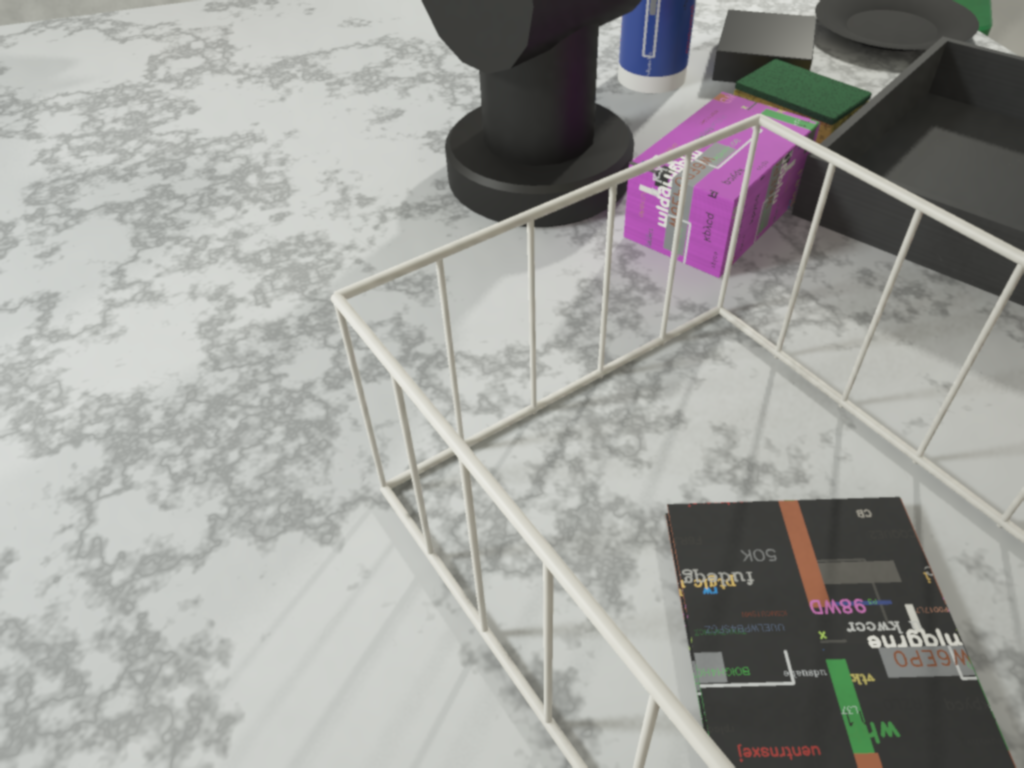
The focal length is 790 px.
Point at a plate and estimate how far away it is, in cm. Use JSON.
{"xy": [898, 22], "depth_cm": 79.0}
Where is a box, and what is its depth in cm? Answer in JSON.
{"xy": [717, 184], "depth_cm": 50.1}
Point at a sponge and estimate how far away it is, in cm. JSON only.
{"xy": [803, 94], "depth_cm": 64.8}
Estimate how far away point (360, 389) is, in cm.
36.1
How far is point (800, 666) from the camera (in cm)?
33.9
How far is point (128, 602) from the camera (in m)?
0.381
